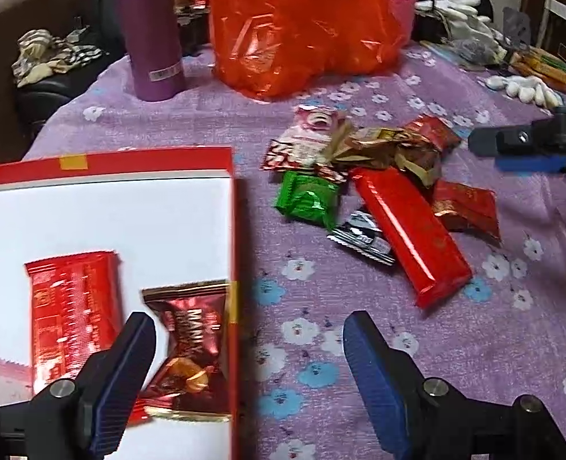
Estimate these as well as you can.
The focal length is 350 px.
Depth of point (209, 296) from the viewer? Somewhere near 18.0 cm.
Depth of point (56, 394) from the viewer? Somewhere near 6.5 cm.
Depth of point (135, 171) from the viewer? Somewhere near 27.0 cm.
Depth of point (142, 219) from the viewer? Somewhere near 24.5 cm.
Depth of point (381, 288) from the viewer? Somewhere near 22.4 cm.
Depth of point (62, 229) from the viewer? Somewhere near 23.4 cm.
